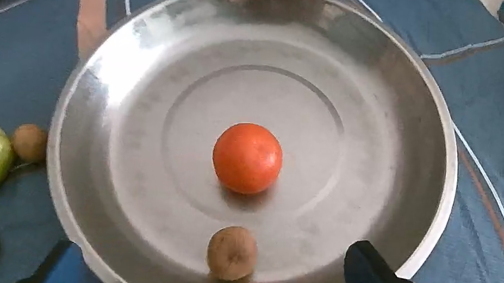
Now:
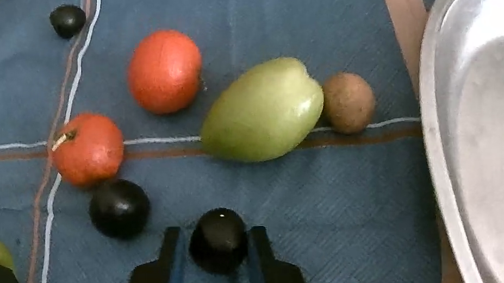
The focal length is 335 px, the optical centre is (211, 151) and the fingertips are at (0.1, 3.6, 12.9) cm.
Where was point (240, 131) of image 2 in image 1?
out of view
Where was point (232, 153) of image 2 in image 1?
out of view
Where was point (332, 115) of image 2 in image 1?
[18, 154]
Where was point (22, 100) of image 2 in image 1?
out of view
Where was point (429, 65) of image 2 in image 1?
[60, 109]
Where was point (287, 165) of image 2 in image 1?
[6, 191]
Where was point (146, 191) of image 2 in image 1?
out of view
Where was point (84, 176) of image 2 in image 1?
out of view
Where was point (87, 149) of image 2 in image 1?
out of view
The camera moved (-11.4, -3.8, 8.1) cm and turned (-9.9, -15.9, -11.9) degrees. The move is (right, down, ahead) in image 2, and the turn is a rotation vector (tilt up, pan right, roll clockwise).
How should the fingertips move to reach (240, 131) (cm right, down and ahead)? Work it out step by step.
Same point in image 1: out of view, so can't triangulate
Depth by eye ~ 12.9 cm
Right of the camera = (x - centre x) * depth / focal length = (240 - 211) * 12.9 / 335 = 1.1 cm
Down from the camera = (y - centre y) * depth / focal length = (131 - 151) * 12.9 / 335 = -0.8 cm
From the fingertips = (right, down, depth) - fingertips = (1.1, -0.8, 12.9) - (0.1, 3.6, 12.9) = (1.0, -4.4, 0.0) cm
If I closed now, would that point be between the fingertips? no
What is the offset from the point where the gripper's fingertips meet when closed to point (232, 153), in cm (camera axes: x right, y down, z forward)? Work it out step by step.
Same point in image 1: out of view, so can't triangulate
Depth by eye ~ 13.6 cm
Right of the camera = (x - centre x) * depth / focal length = (232 - 211) * 13.6 / 335 = 0.9 cm
Down from the camera = (y - centre y) * depth / focal length = (153 - 151) * 13.6 / 335 = 0.1 cm
From the fingertips = (right, down, depth) - fingertips = (0.9, 0.1, 13.6) - (0.1, 3.6, 12.9) = (0.8, -3.5, 0.7) cm
If I closed now, would that point be between the fingertips? no
